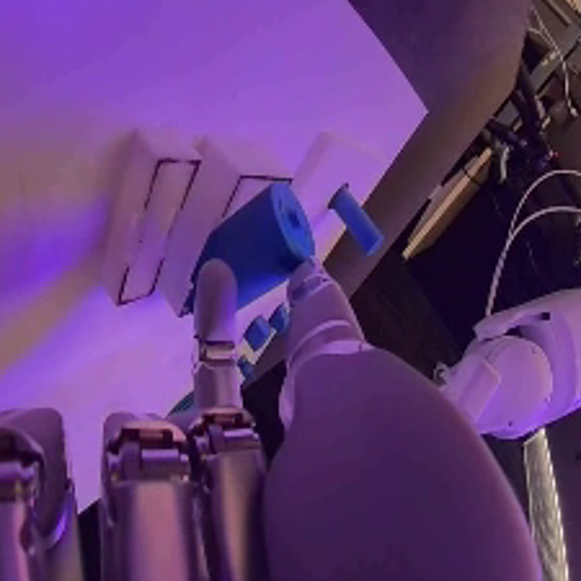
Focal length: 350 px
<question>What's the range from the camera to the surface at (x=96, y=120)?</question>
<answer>8.6 cm</answer>
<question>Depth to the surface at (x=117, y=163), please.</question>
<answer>10.1 cm</answer>
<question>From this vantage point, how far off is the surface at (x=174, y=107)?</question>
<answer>10.5 cm</answer>
